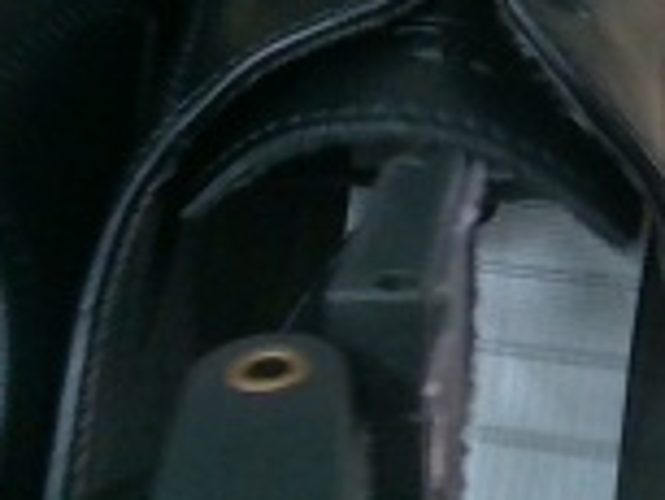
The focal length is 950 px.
1. Guess how far point (x=549, y=376) is from the lens. In centimetres, please. A rough figure will do. Format: JSON
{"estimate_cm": 19}
2. Measure the straight-line distance from point (x=484, y=467) to point (x=588, y=271). In centimetres, please. A rough figure will do. Format: JSON
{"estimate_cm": 4}
3. Out of point (x=341, y=328) and point (x=606, y=497), which one is the farther away? Format: JSON
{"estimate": "point (x=606, y=497)"}
4. Is point (x=588, y=271) nearer than 40cm to the camera or not? Format: JSON
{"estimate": true}
